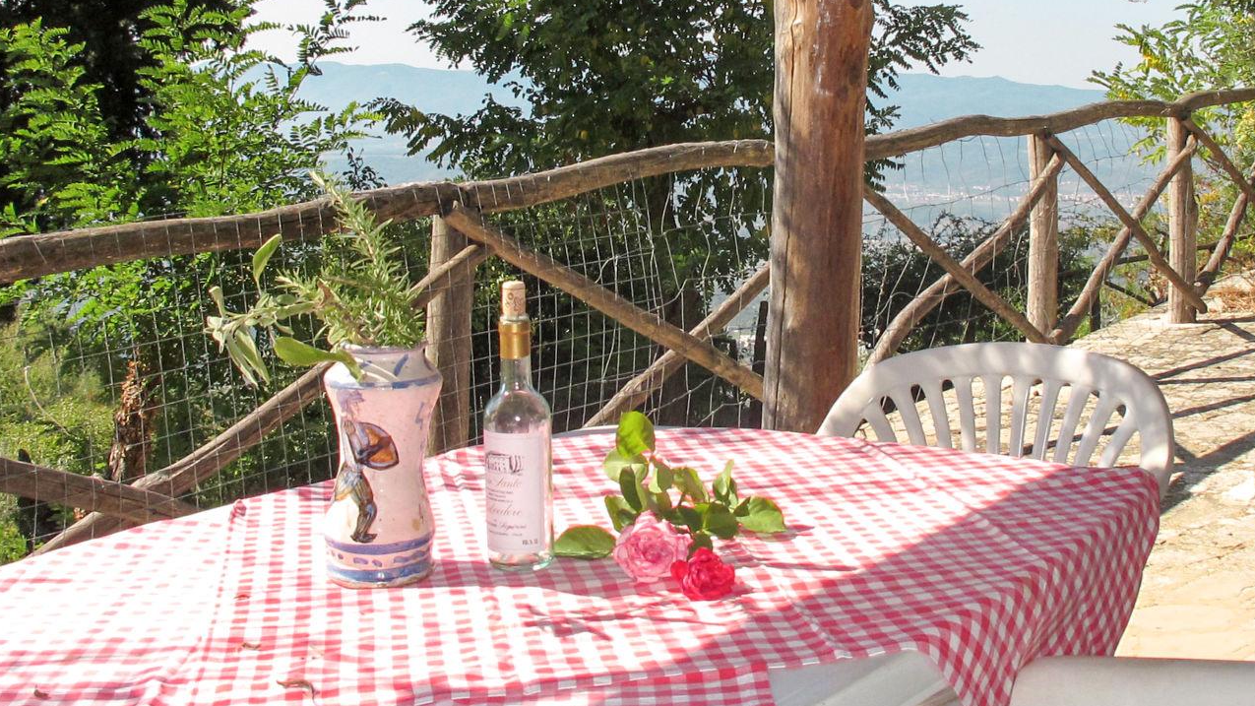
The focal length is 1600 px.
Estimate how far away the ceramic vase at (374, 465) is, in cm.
154.7
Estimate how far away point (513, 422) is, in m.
1.609
